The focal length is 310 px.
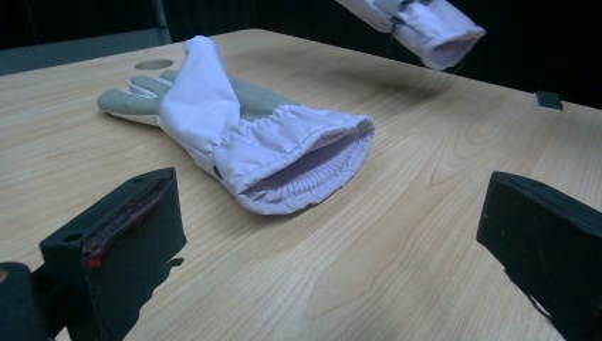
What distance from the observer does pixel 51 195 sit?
0.197 m

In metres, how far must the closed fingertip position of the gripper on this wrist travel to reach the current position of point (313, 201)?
0.079

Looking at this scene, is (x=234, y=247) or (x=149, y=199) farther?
(x=234, y=247)

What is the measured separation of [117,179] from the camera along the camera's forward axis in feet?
0.693

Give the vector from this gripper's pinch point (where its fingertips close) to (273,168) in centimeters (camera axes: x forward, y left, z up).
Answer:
(5.7, 2.5, 0.9)

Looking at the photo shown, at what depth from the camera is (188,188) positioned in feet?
0.674

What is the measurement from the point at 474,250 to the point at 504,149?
127 mm

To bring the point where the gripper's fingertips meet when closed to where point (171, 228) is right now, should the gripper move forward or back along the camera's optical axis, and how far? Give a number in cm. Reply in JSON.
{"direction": "back", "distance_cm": 2.8}

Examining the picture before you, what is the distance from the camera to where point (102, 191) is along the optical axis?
202 millimetres

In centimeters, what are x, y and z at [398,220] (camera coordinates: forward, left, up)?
(18.5, -5.8, -3.0)

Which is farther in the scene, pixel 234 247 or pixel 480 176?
pixel 480 176

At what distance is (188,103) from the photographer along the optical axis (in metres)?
0.233

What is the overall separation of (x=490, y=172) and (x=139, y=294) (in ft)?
0.778

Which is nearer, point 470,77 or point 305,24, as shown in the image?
point 470,77

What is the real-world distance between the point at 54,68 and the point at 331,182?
426 mm

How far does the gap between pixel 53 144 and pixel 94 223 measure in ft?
0.810

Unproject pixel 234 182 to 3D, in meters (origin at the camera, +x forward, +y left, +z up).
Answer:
(0.168, 0.036, -0.006)

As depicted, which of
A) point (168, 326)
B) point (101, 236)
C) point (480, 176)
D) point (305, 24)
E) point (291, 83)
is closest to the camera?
point (101, 236)

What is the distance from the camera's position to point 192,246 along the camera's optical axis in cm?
16.6

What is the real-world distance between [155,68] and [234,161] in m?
0.319

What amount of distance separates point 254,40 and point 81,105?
0.307 metres

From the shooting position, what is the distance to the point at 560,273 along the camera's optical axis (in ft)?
0.218

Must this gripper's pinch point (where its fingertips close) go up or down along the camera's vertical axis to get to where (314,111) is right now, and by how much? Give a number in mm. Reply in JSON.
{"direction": "up", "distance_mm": 49}

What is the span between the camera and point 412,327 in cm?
13.2

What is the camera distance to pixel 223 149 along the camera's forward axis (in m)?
0.189

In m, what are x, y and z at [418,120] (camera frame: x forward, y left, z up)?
(0.294, -0.112, 0.049)

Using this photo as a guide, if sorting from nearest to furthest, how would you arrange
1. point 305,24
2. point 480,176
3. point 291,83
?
point 480,176 → point 291,83 → point 305,24
